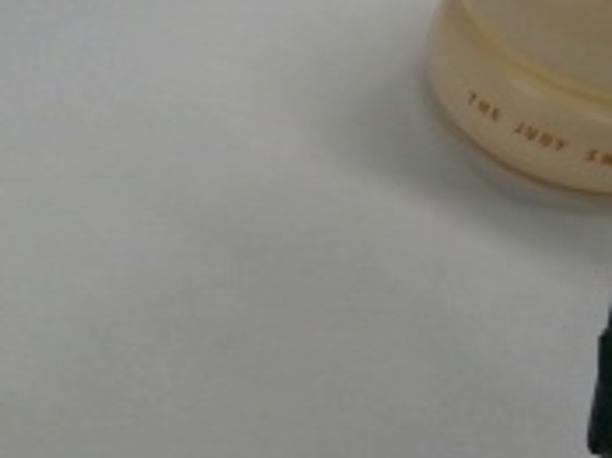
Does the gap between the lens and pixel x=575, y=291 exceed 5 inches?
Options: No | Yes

Yes

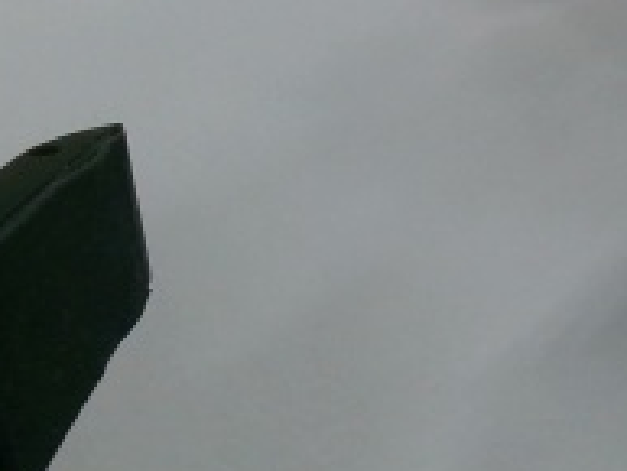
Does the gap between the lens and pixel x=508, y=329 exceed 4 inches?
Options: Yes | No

Yes

